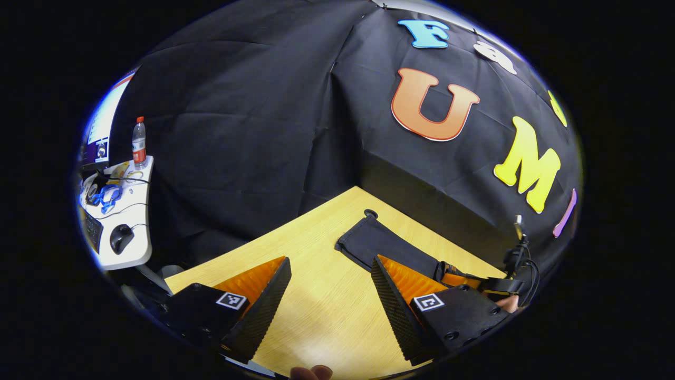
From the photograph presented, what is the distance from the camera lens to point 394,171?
0.600 m

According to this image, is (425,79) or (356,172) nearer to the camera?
(425,79)

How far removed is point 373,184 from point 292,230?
427 millimetres

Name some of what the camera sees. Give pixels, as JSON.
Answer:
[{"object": "white side desk", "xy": [134, 248]}, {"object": "water bottle", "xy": [138, 142]}]

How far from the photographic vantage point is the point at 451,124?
43.5 cm

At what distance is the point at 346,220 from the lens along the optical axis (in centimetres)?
50.4

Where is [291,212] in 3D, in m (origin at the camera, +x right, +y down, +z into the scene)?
(-0.238, 0.115, 0.869)

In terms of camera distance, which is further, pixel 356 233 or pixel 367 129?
pixel 367 129

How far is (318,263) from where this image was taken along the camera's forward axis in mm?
333

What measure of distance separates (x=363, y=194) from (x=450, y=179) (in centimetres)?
36.2

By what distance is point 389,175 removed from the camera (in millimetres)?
623

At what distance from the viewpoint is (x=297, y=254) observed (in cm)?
33.6

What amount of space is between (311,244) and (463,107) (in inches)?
27.11

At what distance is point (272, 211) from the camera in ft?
2.661

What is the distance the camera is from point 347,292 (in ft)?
0.936

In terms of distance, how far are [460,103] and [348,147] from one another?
1.659 ft

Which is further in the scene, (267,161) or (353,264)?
(267,161)

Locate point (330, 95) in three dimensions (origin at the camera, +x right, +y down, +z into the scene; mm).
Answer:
(-24, -471, 603)
